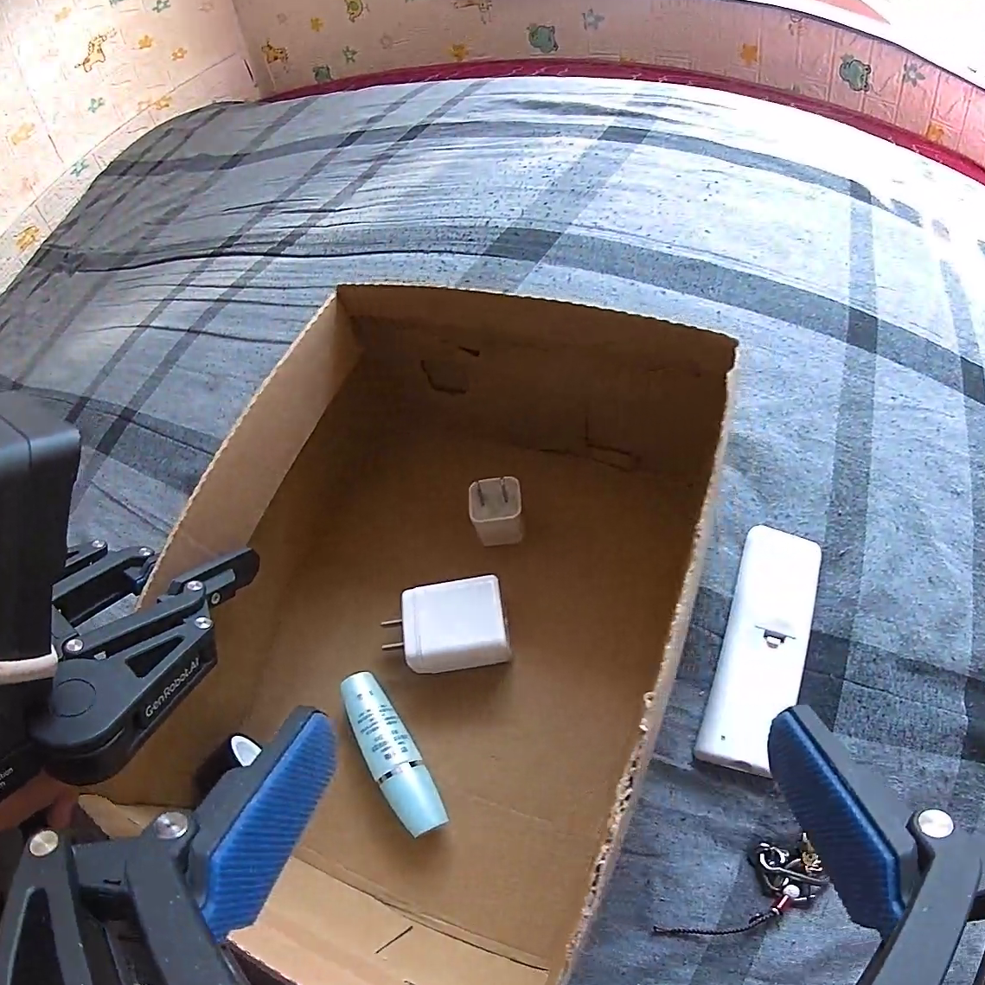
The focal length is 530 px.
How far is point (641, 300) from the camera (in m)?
0.378
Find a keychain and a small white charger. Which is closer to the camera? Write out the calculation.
Keychain: at (783, 875), depth ≈ 21.2 cm
Small white charger: at (495, 512), depth ≈ 27.5 cm
Compare the depths: 21.2 < 27.5
Closer to the camera: keychain
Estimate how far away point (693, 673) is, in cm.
26.1
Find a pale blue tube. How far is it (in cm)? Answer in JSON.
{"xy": [393, 754], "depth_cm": 22.9}
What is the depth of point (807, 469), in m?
0.308
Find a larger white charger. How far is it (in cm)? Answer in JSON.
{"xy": [456, 624], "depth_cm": 25.1}
